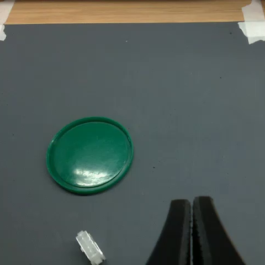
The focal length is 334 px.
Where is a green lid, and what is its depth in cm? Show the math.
Pixel: (90, 154)
Endpoints: (46, 155), (133, 155)
Size in the image = 133 − 46 = 87 px
Actual size ≈ 8.6 cm
Distance from the camera = focal length × actual size ÷ size in the image = 334 × 8.6 ÷ 87 = 33.0 cm
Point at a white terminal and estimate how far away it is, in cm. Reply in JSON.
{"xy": [90, 247], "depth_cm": 27.9}
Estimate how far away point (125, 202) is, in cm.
31.8
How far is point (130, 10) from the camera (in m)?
0.473
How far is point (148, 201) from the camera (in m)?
0.318
